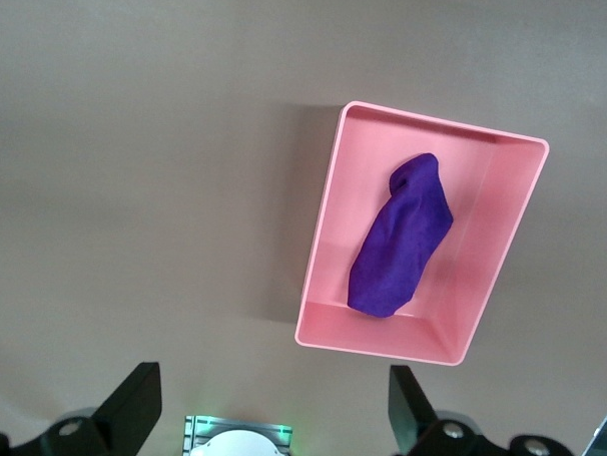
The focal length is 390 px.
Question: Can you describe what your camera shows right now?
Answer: I'm looking at a pink plastic bin with a crumpled purple cloth lying inside it, on a plain grey surface. Two black gripper fingers reach in from the bottom edge, with a white rounded part between them showing some greenish light.

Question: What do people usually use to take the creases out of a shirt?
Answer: An iron

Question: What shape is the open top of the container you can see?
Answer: A rectangle with rounded corners

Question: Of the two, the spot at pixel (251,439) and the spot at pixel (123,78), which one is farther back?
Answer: the spot at pixel (251,439)

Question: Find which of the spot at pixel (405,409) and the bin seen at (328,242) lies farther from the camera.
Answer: the bin seen at (328,242)

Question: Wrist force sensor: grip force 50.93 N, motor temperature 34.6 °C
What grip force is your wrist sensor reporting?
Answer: The grip force is 50.93 N.

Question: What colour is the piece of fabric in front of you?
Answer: Deep purple

